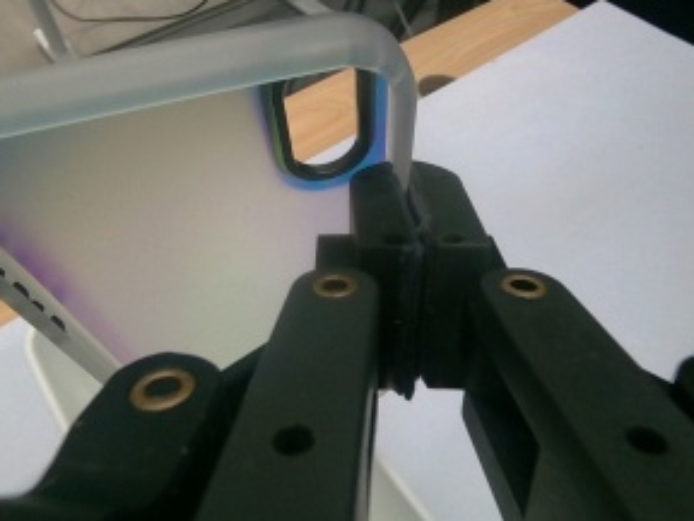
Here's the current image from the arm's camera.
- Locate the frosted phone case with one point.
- 153,206
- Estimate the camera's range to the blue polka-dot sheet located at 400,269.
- No blue polka-dot sheet in this image
